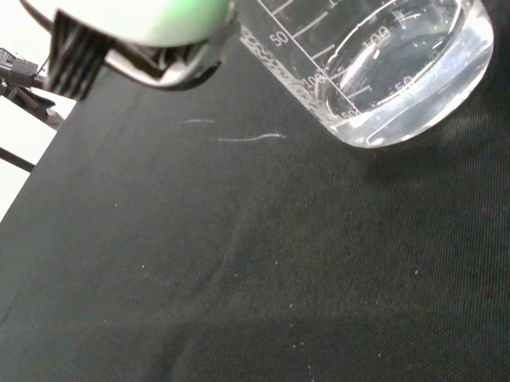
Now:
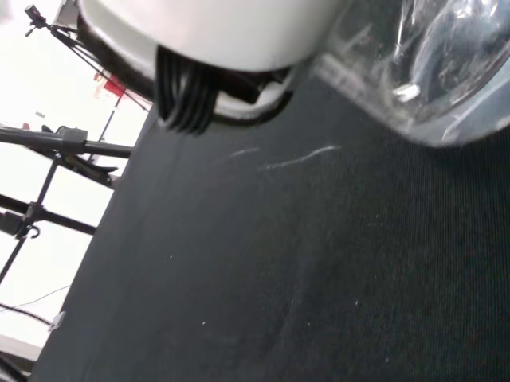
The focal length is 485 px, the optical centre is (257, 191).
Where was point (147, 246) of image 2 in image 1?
[91, 191]
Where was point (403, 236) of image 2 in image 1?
[320, 217]
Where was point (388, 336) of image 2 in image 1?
[295, 289]
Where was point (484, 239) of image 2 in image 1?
[375, 227]
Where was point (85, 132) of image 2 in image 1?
[35, 66]
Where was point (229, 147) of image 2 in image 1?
[185, 114]
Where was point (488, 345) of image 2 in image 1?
[361, 301]
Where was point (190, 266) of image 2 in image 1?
[134, 216]
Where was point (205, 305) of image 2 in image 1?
[145, 251]
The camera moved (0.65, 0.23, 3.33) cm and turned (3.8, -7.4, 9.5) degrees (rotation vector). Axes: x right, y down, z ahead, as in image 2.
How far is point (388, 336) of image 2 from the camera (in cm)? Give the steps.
Match in image 1: (295, 289)
Lens distortion: small
With the camera's turn undone = (295, 289) rotated by (-3.8, 7.4, -9.5) degrees = (379, 312)
Disparity in y = 312 − 336 = -24 px
Pixels from centre = 312 − 191 = 121 px
Depth = (focal length × move down − pixels from centre × move ahead) ÷ disparity = (485 × 0.23 − 121 × 3.33) ÷ (-24) = (111.55 − 402.93) ÷ (-24) = -291.38 ÷ (-24) = 12.1 cm
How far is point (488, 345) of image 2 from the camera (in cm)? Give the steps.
Match in image 1: (361, 301)
Lens distortion: small
With the camera's turn undone = (361, 301) rotated by (-3.8, 7.4, -9.5) degrees = (452, 315)
Disparity in x = 452 − 488 = -36 px
Pixels from centre = 452 − 257 = 195 px
Depth = (focal length × move right − pixels from centre × move ahead) ÷ disparity = (485 × 0.65 − 195 × 3.33) ÷ (-36) = (315.25 − 649.35) ÷ (-36) = -334.1 ÷ (-36) = 9.3 cm
